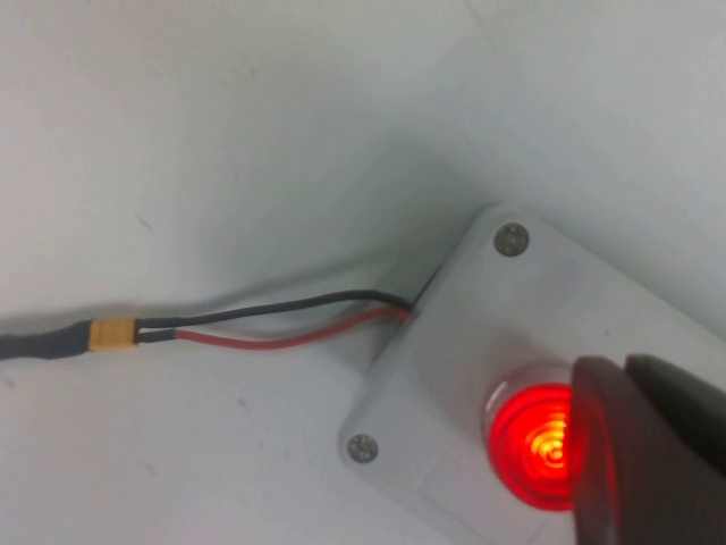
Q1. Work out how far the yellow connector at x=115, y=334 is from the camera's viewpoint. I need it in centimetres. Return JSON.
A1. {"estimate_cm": 23.3}

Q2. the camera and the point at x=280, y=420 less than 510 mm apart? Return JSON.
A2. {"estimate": true}

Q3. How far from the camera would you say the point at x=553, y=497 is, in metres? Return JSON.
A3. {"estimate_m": 0.148}

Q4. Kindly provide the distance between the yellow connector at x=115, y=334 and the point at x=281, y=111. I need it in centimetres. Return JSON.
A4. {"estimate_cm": 9.4}

